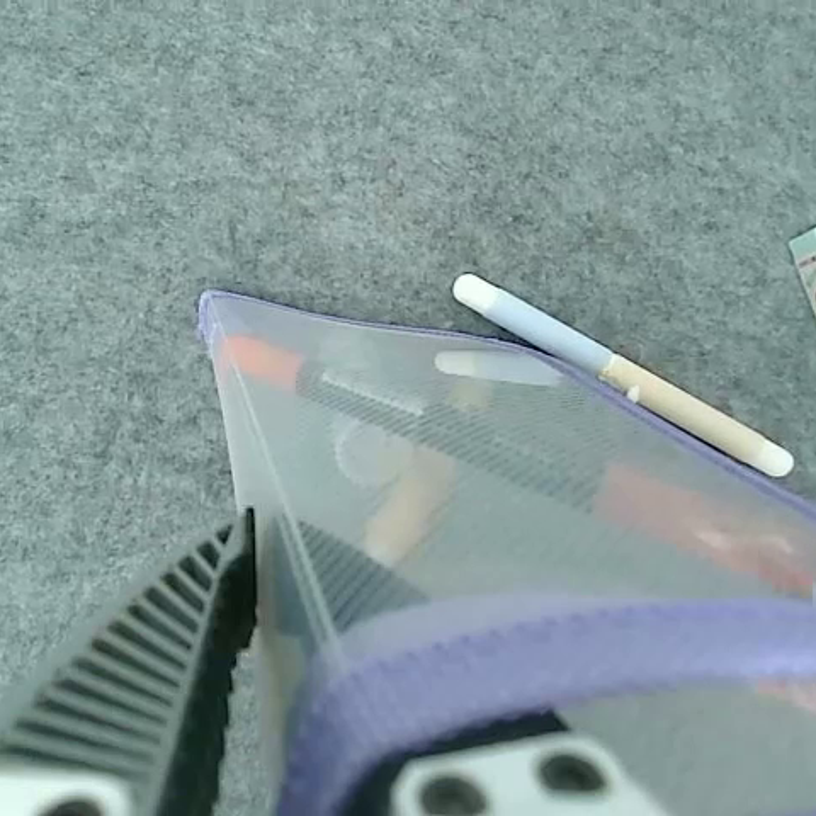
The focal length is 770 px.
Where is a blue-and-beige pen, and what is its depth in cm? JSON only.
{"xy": [623, 376], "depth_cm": 28.1}
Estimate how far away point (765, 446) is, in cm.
28.2
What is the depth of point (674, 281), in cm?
30.2
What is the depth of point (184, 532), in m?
0.263
